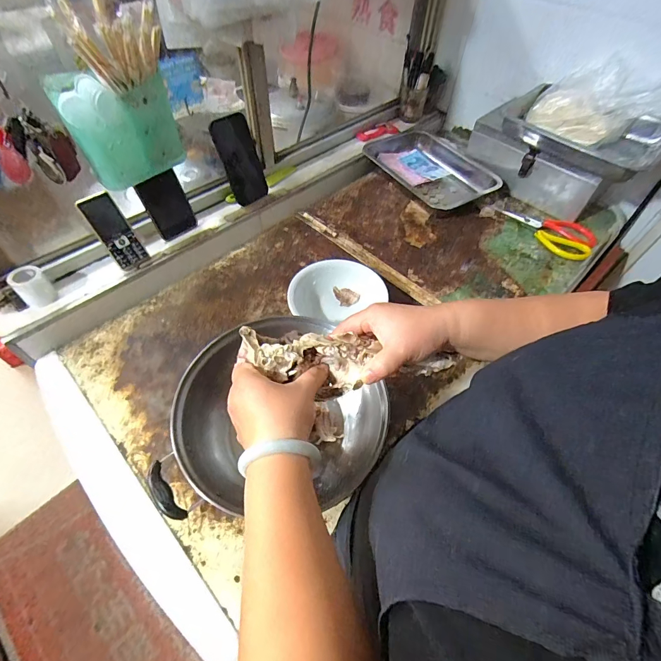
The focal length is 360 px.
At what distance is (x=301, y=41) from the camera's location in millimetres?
973

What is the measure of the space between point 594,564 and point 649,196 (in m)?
1.034

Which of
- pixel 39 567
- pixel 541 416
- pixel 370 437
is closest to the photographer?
pixel 541 416

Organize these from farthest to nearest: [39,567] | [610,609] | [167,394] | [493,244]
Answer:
[39,567]
[493,244]
[167,394]
[610,609]

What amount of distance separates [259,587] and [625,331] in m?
0.300

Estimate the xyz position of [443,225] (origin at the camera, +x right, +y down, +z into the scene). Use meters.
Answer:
(0.256, -0.238, 0.817)

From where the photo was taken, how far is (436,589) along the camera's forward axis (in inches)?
7.05

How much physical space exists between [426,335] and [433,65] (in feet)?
3.348

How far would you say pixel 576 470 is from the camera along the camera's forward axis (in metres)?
0.180

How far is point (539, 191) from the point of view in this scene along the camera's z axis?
0.841m

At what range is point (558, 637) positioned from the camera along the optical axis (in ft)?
0.424

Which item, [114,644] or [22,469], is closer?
[114,644]

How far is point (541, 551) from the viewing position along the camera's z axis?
0.524ft

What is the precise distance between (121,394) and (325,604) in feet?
1.498

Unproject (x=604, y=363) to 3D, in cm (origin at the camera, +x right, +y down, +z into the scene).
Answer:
(17.2, 2.0, 22.6)

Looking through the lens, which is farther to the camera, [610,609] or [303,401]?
[303,401]

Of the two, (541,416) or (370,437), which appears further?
(370,437)

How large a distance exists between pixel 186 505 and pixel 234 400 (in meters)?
0.222

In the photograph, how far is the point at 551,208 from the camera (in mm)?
851

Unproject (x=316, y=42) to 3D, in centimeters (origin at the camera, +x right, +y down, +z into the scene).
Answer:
(-3.9, -82.2, 102.8)

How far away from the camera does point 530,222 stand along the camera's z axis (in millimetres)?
820

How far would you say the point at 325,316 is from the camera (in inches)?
25.14

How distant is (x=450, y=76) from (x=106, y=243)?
1.058 meters
